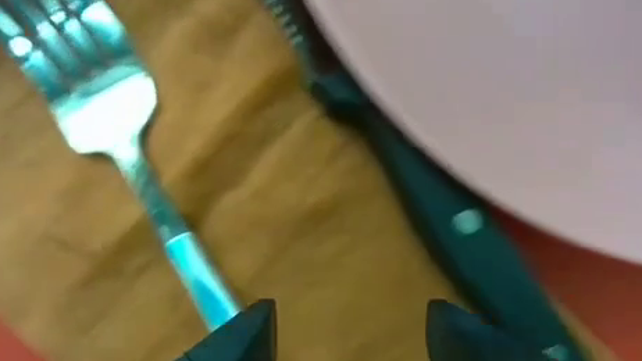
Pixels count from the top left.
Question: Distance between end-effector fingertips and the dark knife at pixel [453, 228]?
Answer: About 3.3 centimeters

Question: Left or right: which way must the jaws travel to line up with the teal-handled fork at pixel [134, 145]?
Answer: Left

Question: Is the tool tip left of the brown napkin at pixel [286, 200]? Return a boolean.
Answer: False

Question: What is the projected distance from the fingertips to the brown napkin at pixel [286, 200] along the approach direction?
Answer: About 2.0 centimeters

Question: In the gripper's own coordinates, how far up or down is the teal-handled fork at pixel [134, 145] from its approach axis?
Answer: Up 4.0 centimeters

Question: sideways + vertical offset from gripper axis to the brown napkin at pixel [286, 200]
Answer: Left 1.8 centimeters, up 2.6 centimeters

